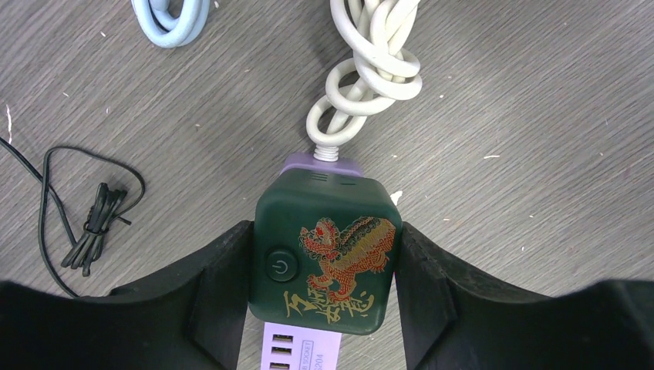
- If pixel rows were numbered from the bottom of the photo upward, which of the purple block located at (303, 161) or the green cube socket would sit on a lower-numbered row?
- The green cube socket.
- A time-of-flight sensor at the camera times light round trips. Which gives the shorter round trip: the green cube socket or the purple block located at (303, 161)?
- The green cube socket.
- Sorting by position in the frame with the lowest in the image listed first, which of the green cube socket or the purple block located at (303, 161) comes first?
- The green cube socket.
